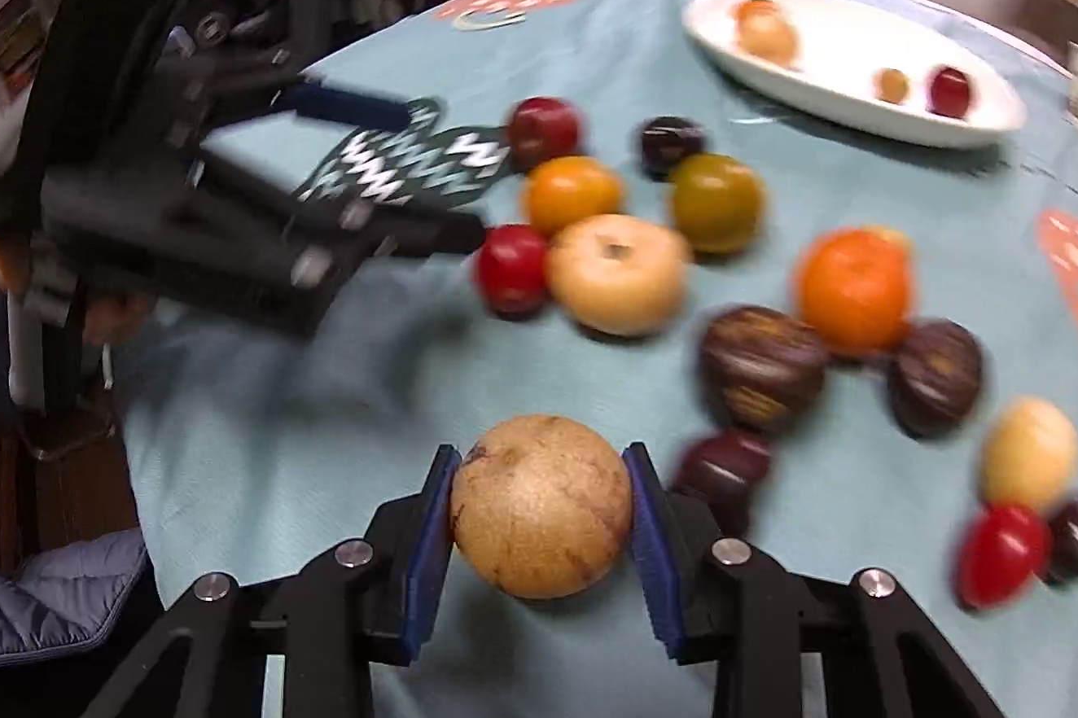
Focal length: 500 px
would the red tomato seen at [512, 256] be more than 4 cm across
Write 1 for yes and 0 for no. 0
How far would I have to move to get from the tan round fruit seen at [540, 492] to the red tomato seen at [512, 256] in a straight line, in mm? 96 mm.
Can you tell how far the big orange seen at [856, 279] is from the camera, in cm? 13.8 cm.
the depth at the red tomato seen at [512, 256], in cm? 16.9 cm.
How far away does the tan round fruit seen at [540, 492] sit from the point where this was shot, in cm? 9.2 cm.
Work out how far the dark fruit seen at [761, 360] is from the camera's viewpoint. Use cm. 12.9 cm.
